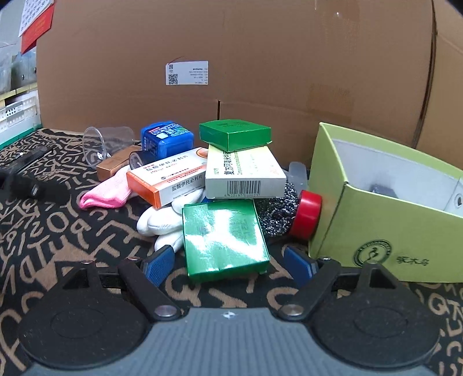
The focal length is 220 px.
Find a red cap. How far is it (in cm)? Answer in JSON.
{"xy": [308, 214], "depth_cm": 17.8}
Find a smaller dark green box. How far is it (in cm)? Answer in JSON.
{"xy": [236, 134], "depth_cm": 20.8}
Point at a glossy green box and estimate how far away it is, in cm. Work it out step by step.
Position in the image: (224, 236)
Edge pixels: (184, 245), (262, 233)
Size in pixels = √((262 − 184)² + (245 − 233)²) = 79 px
Real size ≈ 5.9 cm
Depth = focal length × real size / size in pixels = 220 × 5.9 / 79 = 16.4 cm
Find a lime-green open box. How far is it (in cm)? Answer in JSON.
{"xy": [376, 231], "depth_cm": 12.9}
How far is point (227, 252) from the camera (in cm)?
15.1
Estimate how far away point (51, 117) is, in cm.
45.5
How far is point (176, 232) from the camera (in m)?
0.178
